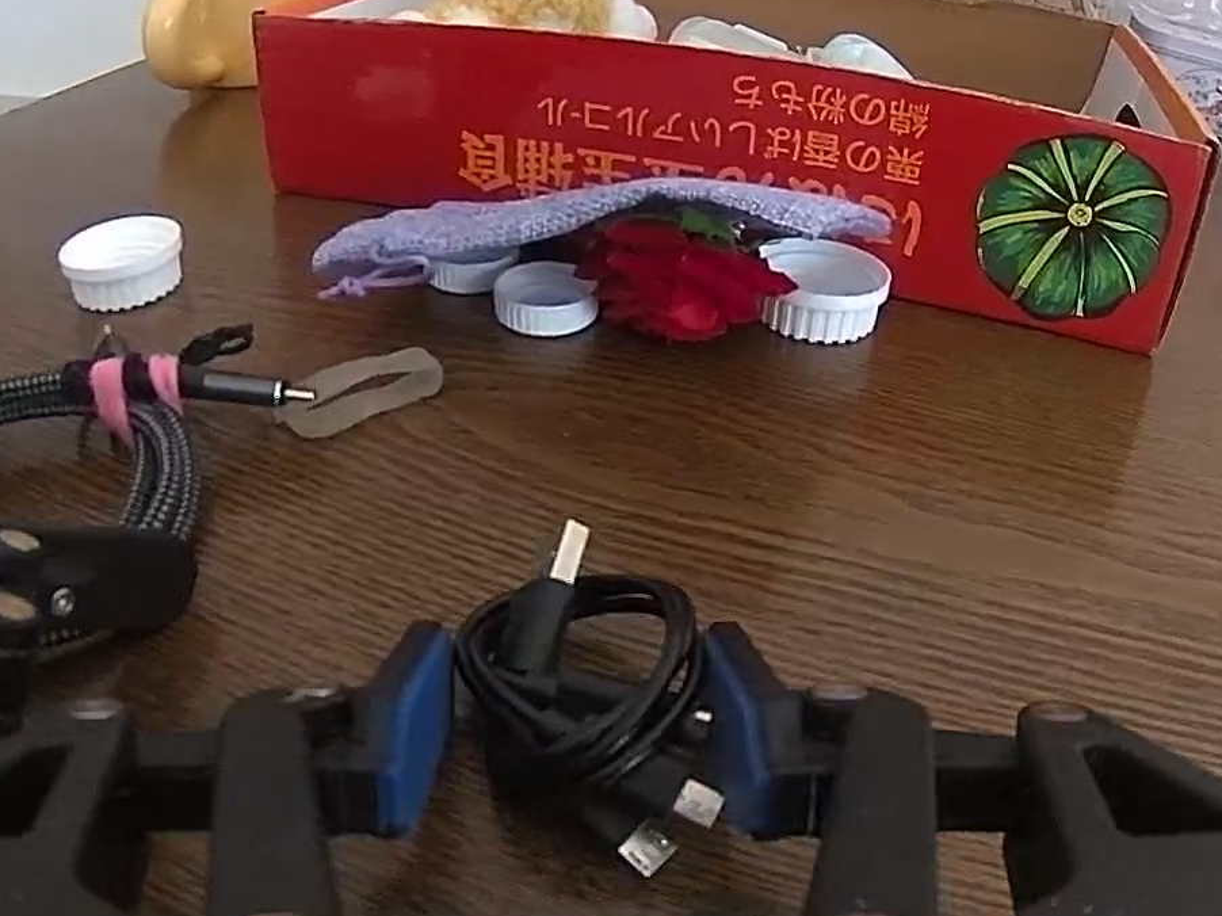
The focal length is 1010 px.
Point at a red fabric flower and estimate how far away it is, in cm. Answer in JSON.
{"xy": [668, 282], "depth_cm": 25.7}
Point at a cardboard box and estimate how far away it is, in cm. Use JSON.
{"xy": [1045, 178], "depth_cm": 26.7}
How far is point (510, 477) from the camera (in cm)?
22.9
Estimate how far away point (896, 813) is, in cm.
7.2
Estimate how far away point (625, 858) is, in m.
0.136
